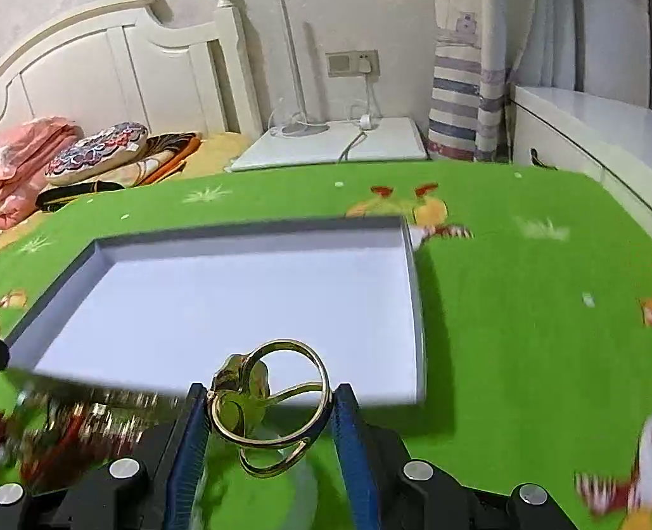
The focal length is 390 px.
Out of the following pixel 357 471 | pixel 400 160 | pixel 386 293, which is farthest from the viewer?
pixel 400 160

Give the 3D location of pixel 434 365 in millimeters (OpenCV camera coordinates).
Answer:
(64, 56, 215)

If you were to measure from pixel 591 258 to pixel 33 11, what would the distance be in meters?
2.022

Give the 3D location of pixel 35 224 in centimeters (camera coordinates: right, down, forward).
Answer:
(-92.6, -15.7, 100.8)

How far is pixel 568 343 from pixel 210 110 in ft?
4.509

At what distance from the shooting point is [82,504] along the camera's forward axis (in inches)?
2.02

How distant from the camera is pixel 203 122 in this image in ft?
4.386

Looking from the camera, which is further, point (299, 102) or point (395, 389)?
point (299, 102)

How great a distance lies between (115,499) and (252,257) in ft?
0.899

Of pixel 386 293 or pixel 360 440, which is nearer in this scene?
pixel 360 440

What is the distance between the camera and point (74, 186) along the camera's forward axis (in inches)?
38.80

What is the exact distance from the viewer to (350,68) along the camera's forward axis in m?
1.210

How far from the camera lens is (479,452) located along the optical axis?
165 mm

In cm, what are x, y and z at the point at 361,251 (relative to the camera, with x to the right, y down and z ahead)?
(2.8, -1.1, 31.2)

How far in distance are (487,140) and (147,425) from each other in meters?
0.834

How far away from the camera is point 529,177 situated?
0.423 m

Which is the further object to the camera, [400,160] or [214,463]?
[400,160]

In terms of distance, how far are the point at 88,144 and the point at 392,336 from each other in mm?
1223

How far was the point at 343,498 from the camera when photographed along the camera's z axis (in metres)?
0.154

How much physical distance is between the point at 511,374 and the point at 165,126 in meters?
1.488

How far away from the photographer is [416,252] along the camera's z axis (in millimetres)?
311

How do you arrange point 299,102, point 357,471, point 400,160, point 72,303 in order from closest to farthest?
point 357,471
point 72,303
point 400,160
point 299,102

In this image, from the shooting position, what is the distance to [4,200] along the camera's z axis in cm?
102.5
